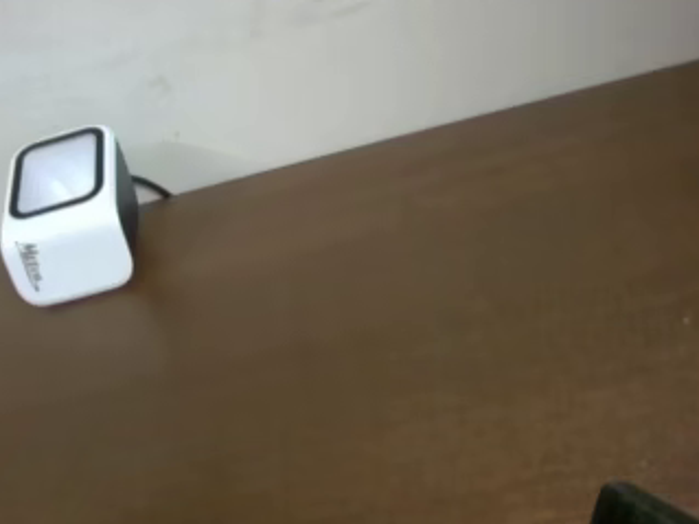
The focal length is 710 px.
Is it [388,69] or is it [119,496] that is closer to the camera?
[119,496]

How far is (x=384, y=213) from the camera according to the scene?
514mm

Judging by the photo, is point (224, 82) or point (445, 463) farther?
point (224, 82)

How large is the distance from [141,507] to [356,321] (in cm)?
15.7

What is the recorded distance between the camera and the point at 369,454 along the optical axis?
32.8 cm

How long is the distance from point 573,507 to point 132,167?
0.460 m

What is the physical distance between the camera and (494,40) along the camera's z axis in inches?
23.73

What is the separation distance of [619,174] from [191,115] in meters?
0.332

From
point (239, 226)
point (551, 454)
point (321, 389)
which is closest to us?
point (551, 454)

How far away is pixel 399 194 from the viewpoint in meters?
0.536

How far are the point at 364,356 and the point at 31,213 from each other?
266 millimetres

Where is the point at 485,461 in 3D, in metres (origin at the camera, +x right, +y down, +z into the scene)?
(0.056, 0.084, 0.314)

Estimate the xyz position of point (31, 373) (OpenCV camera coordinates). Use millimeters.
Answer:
(-203, 72, 430)

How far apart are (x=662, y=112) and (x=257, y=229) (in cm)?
31.1

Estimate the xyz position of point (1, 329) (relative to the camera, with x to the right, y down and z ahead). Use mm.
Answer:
(-253, 50, 486)

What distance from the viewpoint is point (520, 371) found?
355mm

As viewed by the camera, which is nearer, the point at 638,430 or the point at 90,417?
the point at 638,430

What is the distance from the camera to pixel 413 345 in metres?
0.387

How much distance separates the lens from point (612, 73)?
2.075ft

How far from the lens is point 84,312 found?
483 millimetres

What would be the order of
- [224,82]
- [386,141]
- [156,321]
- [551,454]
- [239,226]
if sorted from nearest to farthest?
[551,454] < [156,321] < [239,226] < [224,82] < [386,141]

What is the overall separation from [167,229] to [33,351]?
157mm

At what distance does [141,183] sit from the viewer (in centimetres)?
61.7
